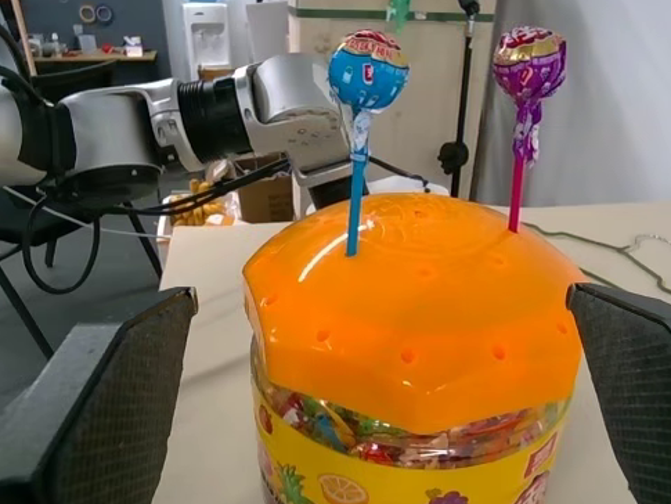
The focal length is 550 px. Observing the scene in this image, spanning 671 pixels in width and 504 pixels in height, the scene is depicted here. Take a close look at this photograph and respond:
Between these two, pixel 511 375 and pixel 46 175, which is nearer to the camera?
pixel 511 375

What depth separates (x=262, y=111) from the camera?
0.37 m

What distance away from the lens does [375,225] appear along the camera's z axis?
223 millimetres

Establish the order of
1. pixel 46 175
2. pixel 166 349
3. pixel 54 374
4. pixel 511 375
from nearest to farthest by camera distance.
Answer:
pixel 54 374
pixel 166 349
pixel 511 375
pixel 46 175

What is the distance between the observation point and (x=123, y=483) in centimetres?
7.1

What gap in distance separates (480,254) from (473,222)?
28 mm

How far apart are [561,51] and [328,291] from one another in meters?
0.12

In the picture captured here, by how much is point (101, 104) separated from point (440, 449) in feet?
0.99

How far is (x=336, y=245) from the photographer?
0.21 meters

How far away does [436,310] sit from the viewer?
7.13 inches

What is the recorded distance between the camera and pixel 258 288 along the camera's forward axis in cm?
21.4

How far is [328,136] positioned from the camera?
15.20 inches

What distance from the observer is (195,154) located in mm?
378

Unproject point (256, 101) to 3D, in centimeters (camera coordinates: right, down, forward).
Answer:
(-5.4, -10.2, 37.2)

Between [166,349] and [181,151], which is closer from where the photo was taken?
[166,349]

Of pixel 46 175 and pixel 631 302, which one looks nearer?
pixel 631 302

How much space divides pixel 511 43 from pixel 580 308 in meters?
0.13

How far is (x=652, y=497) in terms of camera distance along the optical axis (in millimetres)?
74

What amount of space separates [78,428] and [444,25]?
44.98 inches

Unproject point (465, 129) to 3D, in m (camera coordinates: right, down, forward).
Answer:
(0.280, -0.265, 1.166)

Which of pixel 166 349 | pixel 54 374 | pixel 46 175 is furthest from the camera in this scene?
pixel 46 175

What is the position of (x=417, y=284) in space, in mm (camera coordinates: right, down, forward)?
(28, 11, 189)

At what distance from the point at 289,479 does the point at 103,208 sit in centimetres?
25.2
